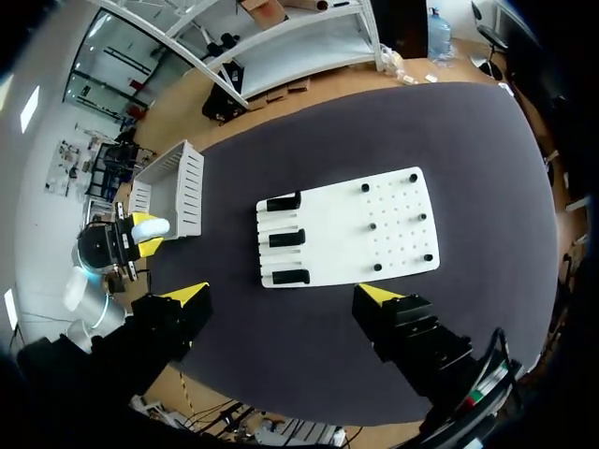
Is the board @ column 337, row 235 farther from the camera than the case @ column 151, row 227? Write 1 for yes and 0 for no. 1
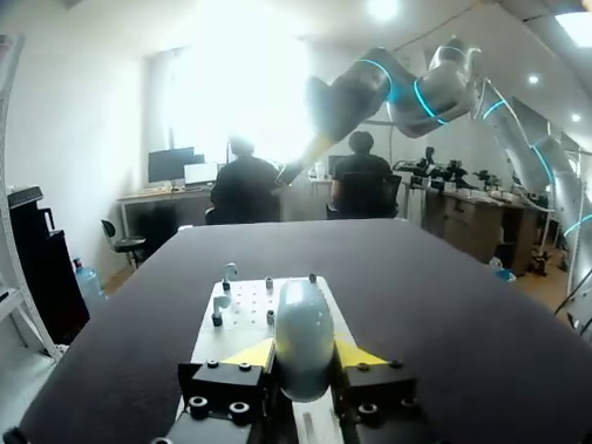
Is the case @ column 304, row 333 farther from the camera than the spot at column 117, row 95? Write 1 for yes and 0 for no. 0
